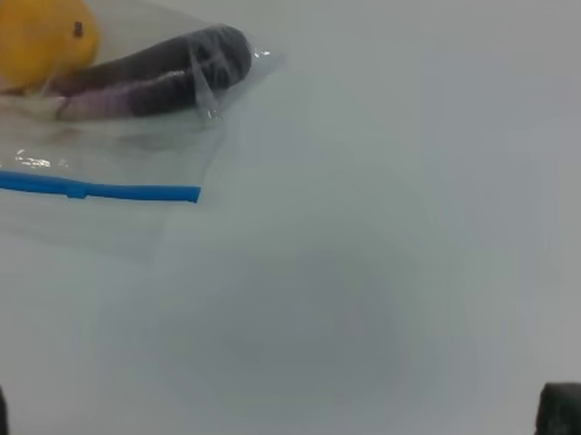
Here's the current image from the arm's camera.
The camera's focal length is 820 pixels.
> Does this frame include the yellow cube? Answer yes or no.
No
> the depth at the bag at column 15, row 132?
Approx. 21.8 inches
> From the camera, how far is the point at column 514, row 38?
Approx. 25.8 inches
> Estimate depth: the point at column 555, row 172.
Approx. 21.8 inches
